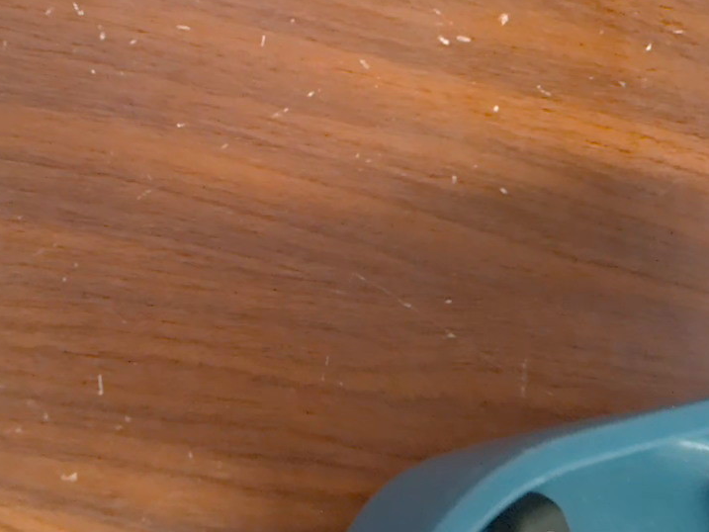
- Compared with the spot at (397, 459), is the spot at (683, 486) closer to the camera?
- No
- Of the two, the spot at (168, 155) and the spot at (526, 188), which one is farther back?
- The spot at (526, 188)
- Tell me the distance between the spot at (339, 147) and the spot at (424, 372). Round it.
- Around 0.06 meters
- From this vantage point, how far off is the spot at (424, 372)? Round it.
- Around 0.18 meters
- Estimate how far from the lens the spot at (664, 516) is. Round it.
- Around 0.20 meters
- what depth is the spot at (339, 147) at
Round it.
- Around 0.18 meters
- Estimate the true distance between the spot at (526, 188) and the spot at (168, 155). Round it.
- Around 0.10 meters
